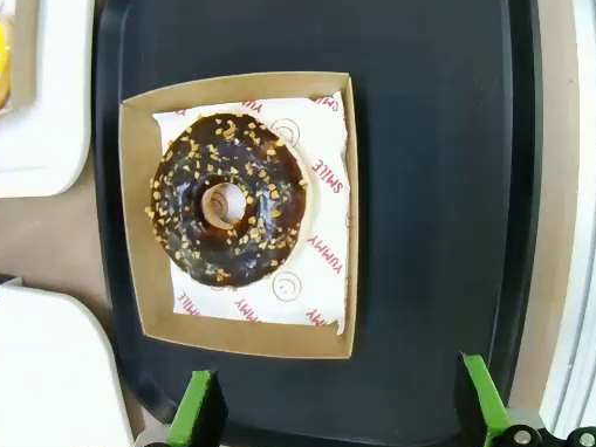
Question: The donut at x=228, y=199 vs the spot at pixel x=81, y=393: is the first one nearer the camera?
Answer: yes

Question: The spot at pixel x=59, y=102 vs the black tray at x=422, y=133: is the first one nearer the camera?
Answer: no

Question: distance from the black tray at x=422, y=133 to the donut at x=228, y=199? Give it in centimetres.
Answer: As the crow flies, the black tray at x=422, y=133 to the donut at x=228, y=199 is 11.3cm.

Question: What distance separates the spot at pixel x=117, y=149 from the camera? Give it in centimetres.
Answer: The camera sees the spot at pixel x=117, y=149 at a depth of 26.5cm.

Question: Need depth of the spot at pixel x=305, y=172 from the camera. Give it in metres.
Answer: In this image, the depth of the spot at pixel x=305, y=172 is roughly 0.234m.

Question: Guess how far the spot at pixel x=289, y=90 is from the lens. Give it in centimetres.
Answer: The spot at pixel x=289, y=90 sits 22.3cm from the camera.

